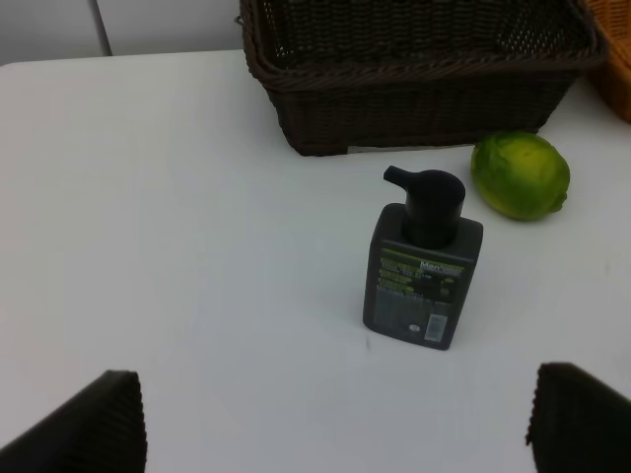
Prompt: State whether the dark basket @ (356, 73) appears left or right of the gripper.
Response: right

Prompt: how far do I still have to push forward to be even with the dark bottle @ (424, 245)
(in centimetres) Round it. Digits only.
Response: 21

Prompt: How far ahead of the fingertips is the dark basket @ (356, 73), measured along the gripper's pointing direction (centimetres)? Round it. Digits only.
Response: 37

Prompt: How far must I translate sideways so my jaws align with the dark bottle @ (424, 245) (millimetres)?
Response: 58 to the right

